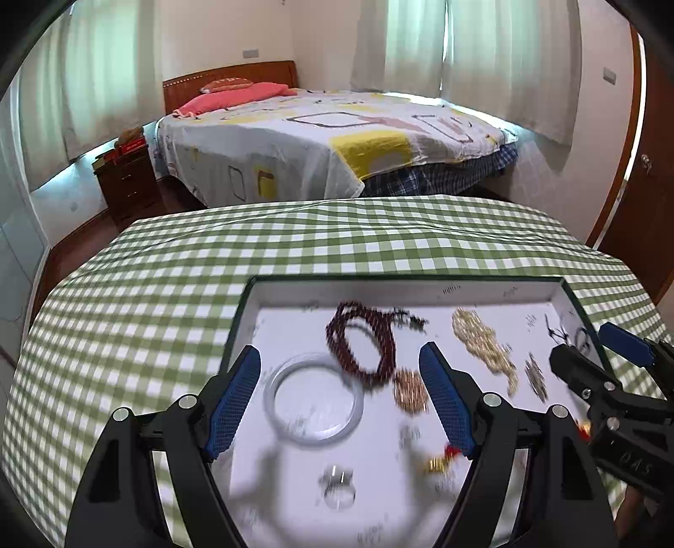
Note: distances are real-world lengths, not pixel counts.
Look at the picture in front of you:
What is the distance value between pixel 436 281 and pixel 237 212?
1.117 ft

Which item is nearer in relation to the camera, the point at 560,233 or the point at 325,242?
the point at 325,242

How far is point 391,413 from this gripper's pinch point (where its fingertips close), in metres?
0.073

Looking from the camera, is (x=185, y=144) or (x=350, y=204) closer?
(x=350, y=204)

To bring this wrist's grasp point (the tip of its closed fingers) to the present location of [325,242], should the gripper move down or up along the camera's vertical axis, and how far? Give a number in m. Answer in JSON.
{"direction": "up", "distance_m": 0.080}

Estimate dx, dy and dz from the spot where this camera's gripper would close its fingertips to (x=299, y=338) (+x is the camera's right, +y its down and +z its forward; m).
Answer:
(-0.033, 0.011, 0.073)

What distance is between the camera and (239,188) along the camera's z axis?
2.275ft

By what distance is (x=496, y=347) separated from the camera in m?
0.194

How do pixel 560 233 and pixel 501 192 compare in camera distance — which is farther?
pixel 501 192

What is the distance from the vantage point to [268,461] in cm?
13.3

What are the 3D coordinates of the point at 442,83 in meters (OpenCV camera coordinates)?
(0.670, -1.308, 1.234)

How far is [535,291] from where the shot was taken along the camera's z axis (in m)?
0.221

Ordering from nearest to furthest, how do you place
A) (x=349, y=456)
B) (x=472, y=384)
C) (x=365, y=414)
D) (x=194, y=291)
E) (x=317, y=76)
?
(x=472, y=384) < (x=349, y=456) < (x=365, y=414) < (x=194, y=291) < (x=317, y=76)

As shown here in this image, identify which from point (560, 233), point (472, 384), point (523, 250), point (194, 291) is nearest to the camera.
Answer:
point (472, 384)

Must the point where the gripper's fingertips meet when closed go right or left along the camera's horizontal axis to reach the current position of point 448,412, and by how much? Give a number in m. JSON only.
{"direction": "right", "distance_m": 0.039}

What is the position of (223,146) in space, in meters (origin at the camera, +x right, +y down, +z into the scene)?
(-0.359, -0.417, 0.658)

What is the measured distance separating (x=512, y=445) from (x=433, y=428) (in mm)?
116

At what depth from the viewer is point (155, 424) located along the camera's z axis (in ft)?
0.198

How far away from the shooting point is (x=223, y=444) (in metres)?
0.066

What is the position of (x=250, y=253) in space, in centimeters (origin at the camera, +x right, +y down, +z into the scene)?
(-10.4, -3.2, 28.4)

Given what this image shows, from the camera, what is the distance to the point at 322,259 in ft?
0.911

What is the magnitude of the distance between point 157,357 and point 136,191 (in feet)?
6.293

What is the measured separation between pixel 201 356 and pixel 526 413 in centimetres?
22.2

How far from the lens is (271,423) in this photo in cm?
15.3

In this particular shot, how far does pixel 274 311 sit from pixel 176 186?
6.914 feet

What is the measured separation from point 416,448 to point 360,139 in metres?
0.476

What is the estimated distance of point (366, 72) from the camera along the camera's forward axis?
4.852 ft
